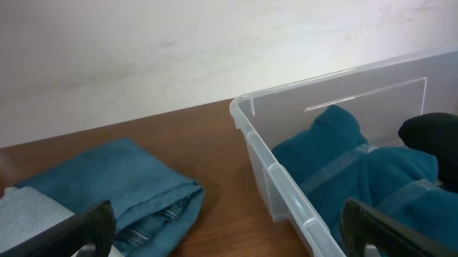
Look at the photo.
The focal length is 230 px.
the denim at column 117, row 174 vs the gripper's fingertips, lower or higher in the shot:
Higher
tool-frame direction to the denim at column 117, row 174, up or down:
Down
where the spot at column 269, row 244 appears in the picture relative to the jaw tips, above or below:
Below
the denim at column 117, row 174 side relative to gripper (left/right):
Left
